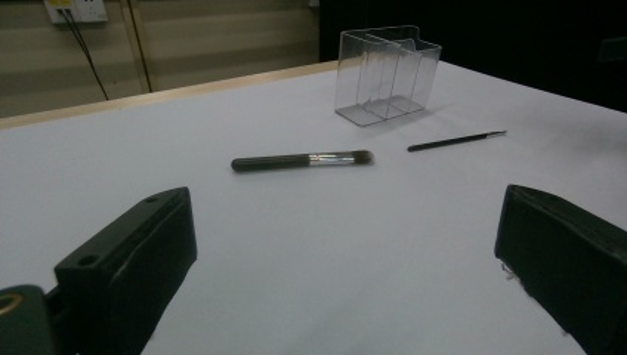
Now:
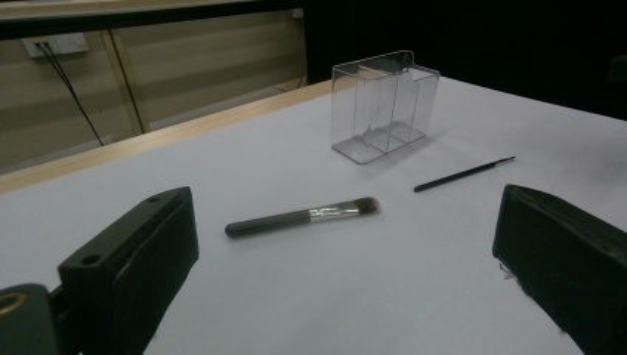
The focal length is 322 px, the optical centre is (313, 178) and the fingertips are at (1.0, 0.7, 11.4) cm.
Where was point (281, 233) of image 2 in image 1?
[282, 171]
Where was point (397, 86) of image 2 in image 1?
[400, 58]
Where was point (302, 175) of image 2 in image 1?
[305, 130]
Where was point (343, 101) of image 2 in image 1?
[349, 68]
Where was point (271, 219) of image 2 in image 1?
[273, 159]
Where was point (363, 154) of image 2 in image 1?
[363, 118]
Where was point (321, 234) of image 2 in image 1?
[319, 176]
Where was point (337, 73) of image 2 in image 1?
[346, 38]
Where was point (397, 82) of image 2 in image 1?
[400, 54]
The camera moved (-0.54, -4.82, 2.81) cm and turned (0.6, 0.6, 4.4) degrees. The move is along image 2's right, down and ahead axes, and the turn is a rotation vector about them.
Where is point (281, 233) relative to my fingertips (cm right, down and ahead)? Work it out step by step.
Same point in image 1: (282, 171)
Lens distortion: small
With the camera's turn undone = (282, 171) rotated by (-0.6, -0.6, -4.4) degrees = (278, 177)
Shift in y = 177 - 233 = -56 px
Pixels from centre = 177 - 178 = -1 px
Depth = (focal length × move down - pixels from centre × move ahead) / shift = (322 × (-4.82) - (-1) × 2.81) / (-56) = (-1552.04 - (-2.81)) / (-56) = -1549.23 / (-56) = 27.7 cm
Right of the camera = (x - centre x) × depth / focal length = (281 - 313) × 27.7 / 322 = -2.8 cm
Down from the camera = (y - centre y) × depth / focal length = (233 - 178) × 27.7 / 322 = 4.7 cm
Offset = (right, down, depth) - fingertips = (-2.8, 4.7, 27.7) - (1.0, 0.7, 11.4) = (-3.8, 4.0, 16.3) cm
If I closed now, would that point be between the fingertips? no
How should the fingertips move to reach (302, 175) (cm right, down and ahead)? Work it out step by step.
Same point in image 1: (305, 130)
Lens distortion: small
With the camera's turn undone = (305, 130) rotated by (-0.6, -0.6, -4.4) degrees = (298, 134)
Shift in y = 134 - 175 = -41 px
Pixels from centre = 134 - 178 = -44 px
Depth = (focal length × move down - pixels from centre × move ahead) / shift = (322 × (-4.82) - (-44) × 2.81) / (-41) = (-1552.04 - (-123.64)) / (-41) = -1428.4 / (-41) = 34.8 cm
Right of the camera = (x - centre x) × depth / focal length = (302 - 313) × 34.8 / 322 = -1.2 cm
Down from the camera = (y - centre y) × depth / focal length = (175 - 178) × 34.8 / 322 = -0.3 cm
Offset = (right, down, depth) - fingertips = (-1.2, -0.3, 34.8) - (1.0, 0.7, 11.4) = (-2.2, -1.0, 23.4) cm
If I closed now, would that point be between the fingertips? no
